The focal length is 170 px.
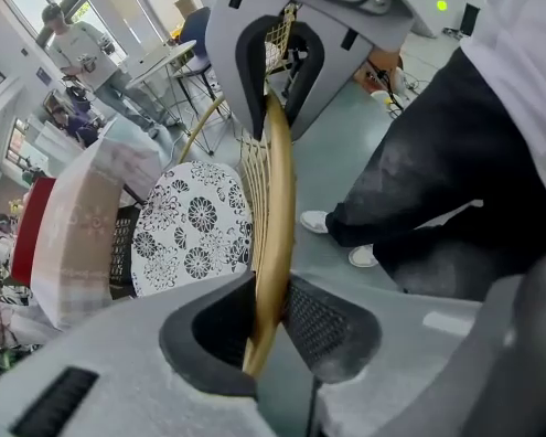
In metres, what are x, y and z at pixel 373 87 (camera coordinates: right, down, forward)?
(0.855, -1.046, 1.001)

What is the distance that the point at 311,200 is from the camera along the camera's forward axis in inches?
33.98

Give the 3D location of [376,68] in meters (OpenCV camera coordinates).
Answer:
(0.940, -1.264, 0.967)

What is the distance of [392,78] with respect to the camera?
3.291ft

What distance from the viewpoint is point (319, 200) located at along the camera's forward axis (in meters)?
0.854

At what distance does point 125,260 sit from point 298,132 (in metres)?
0.831

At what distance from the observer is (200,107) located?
1.346 metres

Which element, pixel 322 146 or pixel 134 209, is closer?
pixel 134 209

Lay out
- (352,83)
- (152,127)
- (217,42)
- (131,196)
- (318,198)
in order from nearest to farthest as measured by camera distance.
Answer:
(217,42), (131,196), (318,198), (352,83), (152,127)

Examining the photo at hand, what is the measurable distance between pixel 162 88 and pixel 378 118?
108.44 inches

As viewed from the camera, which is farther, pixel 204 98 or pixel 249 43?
pixel 204 98

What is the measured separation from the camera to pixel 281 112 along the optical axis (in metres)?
0.103

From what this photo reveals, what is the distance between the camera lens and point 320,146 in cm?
95.0

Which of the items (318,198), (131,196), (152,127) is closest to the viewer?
(131,196)

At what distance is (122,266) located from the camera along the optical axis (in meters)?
0.561

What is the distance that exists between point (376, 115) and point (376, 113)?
0.026 meters

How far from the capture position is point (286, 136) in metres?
0.108

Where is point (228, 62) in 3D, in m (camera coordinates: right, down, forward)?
(-0.027, -0.097, 0.074)

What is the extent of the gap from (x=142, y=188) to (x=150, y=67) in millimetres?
643

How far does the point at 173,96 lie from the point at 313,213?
228.8 cm

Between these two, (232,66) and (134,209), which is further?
(134,209)

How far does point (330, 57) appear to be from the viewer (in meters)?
0.069

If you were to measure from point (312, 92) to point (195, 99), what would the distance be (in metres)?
1.984
